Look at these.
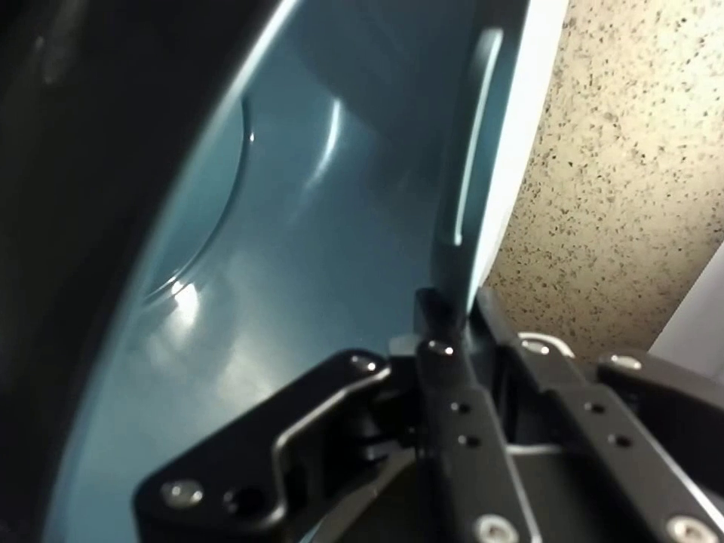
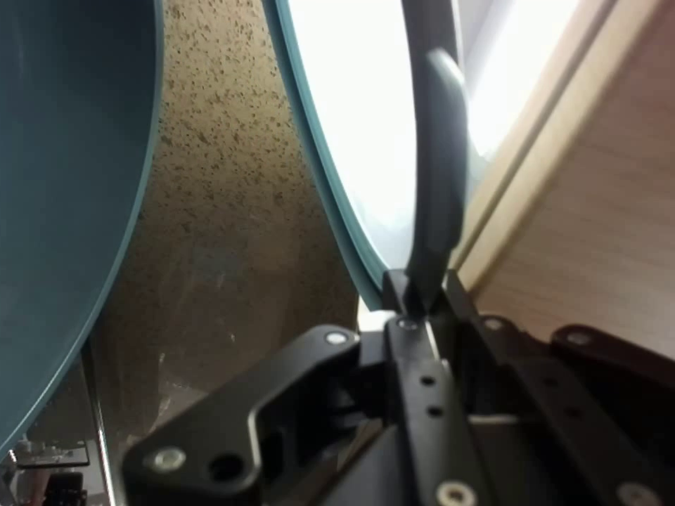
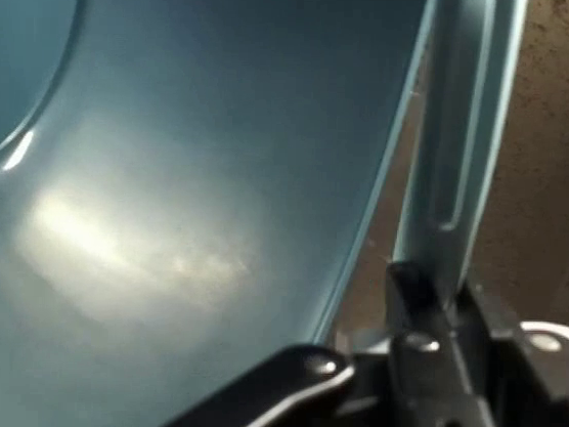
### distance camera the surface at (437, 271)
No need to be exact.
16 cm

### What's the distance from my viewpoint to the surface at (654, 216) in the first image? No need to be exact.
40 cm

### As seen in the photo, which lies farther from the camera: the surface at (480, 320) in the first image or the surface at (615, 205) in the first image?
the surface at (615, 205) in the first image

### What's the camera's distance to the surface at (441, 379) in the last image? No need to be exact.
11 cm

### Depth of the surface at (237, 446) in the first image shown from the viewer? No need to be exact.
9 cm

